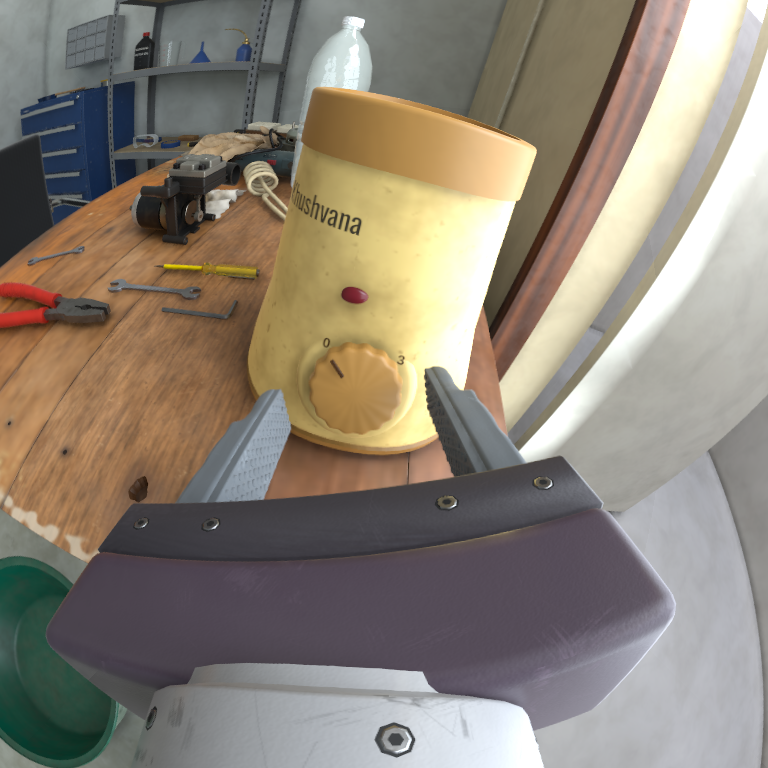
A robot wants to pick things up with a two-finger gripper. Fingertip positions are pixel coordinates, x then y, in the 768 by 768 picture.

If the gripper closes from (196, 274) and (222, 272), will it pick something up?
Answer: No

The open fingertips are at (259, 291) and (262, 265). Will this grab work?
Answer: No

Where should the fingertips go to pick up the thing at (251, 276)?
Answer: [[231, 289], [243, 263]]

